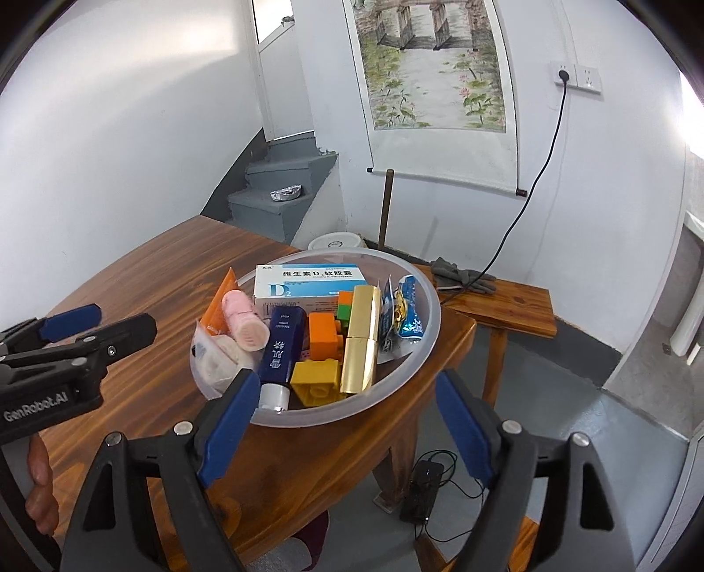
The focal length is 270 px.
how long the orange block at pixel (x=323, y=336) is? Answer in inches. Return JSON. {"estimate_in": 1.4}
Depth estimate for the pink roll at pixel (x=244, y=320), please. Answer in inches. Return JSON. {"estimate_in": 7.1}
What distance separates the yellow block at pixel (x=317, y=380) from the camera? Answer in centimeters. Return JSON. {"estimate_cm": 17.2}
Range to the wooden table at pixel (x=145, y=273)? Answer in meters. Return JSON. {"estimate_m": 0.492}
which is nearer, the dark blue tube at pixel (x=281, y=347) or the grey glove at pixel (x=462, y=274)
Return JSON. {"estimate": "dark blue tube"}
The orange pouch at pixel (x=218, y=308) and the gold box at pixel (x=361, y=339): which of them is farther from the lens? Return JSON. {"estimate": "orange pouch"}
